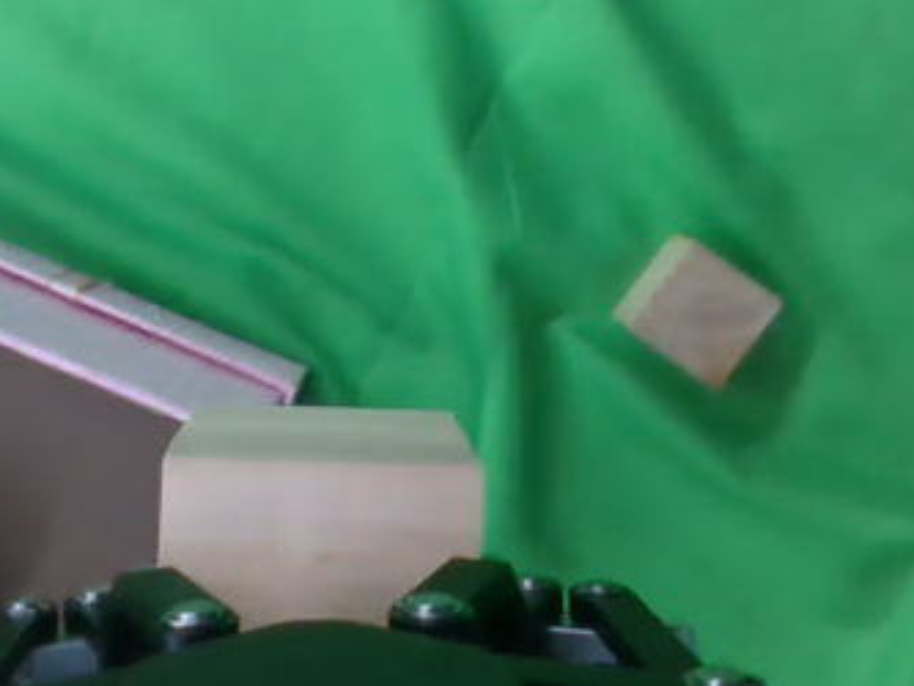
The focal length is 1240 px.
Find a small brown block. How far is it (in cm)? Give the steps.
Location: (695, 308)
Opposite edges: (645, 272), (750, 347)
Size in the image = √((750 - 645)² + (347 - 272)²) = 129 px
True size ≈ 3.5 cm
Distance from the camera = focal length · true size / size in the image = 1240 · 3.5 / 129 = 33.6 cm
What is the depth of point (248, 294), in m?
0.385
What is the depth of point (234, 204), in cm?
38.4
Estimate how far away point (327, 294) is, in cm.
38.3
